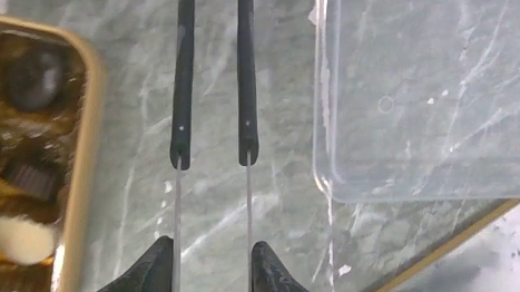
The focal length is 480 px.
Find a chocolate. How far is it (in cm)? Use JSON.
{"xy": [38, 70], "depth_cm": 23.9}
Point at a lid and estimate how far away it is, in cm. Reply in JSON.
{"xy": [503, 27], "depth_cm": 30.2}
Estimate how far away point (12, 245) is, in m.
0.254
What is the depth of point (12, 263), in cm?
25.6
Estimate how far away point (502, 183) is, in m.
0.325
